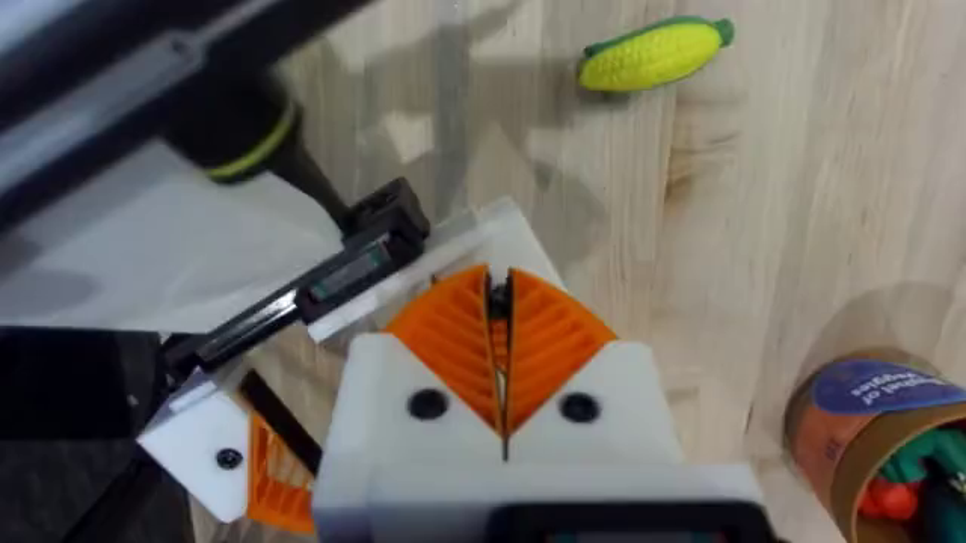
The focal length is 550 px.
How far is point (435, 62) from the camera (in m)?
0.348
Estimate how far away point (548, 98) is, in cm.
35.8
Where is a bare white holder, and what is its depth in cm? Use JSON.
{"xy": [453, 249], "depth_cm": 18.9}
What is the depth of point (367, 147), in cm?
36.3
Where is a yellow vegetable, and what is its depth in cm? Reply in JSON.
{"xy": [657, 53], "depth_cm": 32.1}
